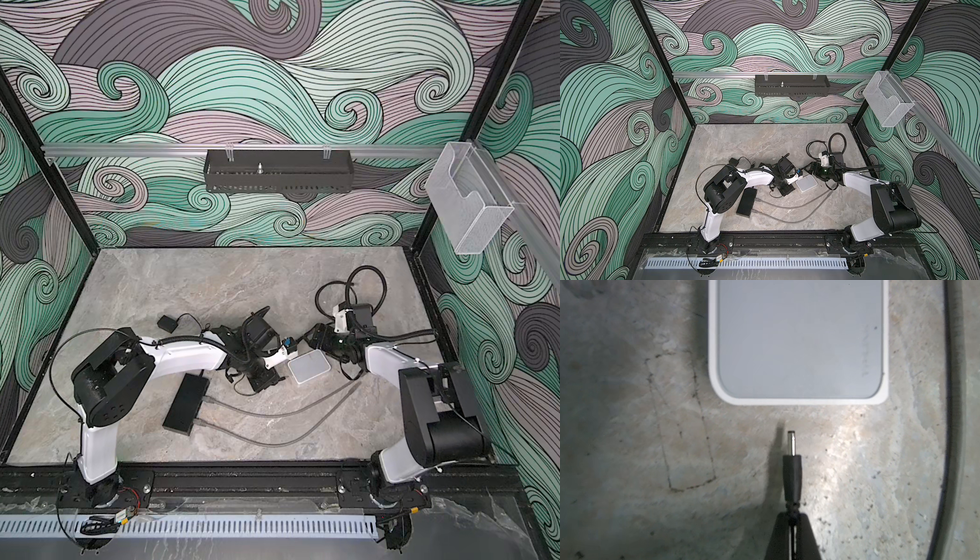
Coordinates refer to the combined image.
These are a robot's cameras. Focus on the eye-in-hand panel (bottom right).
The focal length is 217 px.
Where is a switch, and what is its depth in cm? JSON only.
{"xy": [799, 300], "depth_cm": 8.3}
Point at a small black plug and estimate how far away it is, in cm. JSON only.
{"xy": [791, 467], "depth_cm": 9.1}
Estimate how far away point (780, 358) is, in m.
0.081
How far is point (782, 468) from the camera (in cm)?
10.1
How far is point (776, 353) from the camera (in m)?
0.081
